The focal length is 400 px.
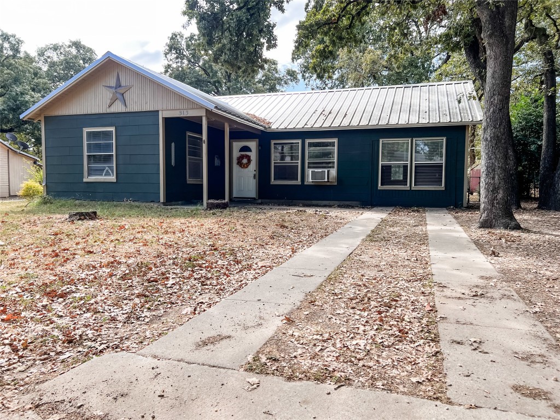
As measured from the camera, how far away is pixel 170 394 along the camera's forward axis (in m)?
2.17

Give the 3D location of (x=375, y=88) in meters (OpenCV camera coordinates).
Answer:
(3.96, -5.02, 16.69)

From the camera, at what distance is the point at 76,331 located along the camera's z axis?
312 cm

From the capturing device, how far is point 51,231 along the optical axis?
7344 mm

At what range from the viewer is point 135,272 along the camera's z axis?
476cm

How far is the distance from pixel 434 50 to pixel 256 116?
6.71 metres

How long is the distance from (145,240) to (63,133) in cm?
874

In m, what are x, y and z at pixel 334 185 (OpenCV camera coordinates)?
(1.92, -0.86, 14.23)

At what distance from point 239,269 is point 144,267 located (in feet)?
3.82

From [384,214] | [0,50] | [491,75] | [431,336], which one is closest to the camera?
[431,336]

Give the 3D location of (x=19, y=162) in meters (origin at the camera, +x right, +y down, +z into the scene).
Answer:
(-12.88, -2.37, 19.94)

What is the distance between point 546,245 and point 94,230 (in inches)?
310

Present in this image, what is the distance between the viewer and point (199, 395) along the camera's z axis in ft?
7.09

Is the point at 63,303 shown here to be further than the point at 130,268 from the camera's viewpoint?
No

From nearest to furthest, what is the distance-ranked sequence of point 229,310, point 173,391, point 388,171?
point 173,391
point 229,310
point 388,171

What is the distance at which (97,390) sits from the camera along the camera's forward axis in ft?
7.31

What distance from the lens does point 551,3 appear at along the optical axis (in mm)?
10797

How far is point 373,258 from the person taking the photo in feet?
18.6

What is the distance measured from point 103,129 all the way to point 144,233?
6.95 meters

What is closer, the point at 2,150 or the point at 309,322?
the point at 309,322

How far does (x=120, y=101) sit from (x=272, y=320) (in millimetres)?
11141

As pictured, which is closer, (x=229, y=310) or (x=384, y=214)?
(x=229, y=310)

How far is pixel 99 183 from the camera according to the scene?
12.9 meters
